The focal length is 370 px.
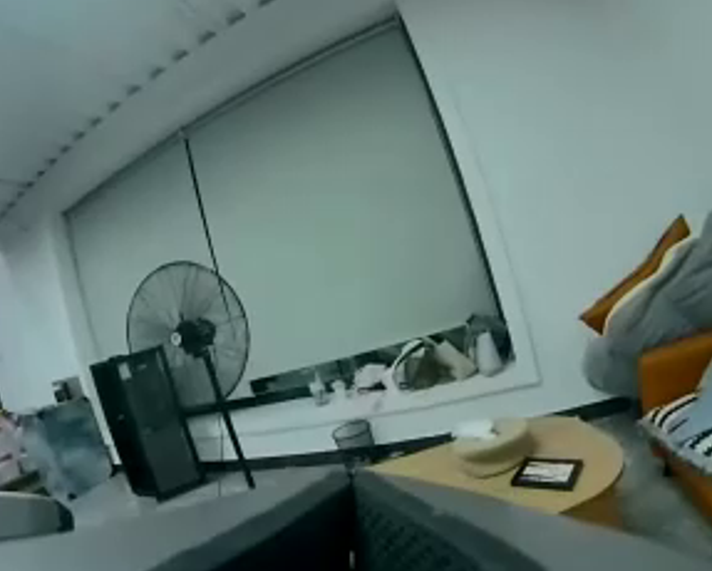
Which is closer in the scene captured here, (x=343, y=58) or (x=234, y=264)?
(x=343, y=58)

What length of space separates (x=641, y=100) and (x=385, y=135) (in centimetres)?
143.4

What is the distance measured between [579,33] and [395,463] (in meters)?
2.244

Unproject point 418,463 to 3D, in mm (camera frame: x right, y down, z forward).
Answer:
(195, 552, 1094)

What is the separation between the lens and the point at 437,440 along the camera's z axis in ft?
6.607

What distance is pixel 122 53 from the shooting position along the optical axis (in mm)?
1988

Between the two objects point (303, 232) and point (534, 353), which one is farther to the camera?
point (303, 232)

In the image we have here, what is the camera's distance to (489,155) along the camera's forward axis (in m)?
1.828

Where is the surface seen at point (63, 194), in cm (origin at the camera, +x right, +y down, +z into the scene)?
(-261.4, -82.6, 280.8)

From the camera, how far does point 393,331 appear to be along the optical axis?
2285mm

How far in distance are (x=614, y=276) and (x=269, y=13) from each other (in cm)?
251.8

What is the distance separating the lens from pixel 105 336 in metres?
3.048

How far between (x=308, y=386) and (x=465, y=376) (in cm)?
104.8

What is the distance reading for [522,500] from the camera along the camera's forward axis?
0.750 m

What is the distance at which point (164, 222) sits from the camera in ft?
8.902

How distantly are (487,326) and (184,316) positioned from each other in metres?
1.607

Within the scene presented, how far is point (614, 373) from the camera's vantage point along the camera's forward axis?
1243 mm

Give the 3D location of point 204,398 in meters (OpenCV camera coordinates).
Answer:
(-1.175, 0.876, 2.722)

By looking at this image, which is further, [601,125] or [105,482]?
[105,482]

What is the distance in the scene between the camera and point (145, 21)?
181.4 centimetres

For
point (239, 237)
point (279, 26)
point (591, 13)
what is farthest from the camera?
point (239, 237)

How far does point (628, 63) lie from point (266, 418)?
9.939 ft

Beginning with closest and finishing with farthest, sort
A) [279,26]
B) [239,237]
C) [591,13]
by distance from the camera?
1. [591,13]
2. [279,26]
3. [239,237]
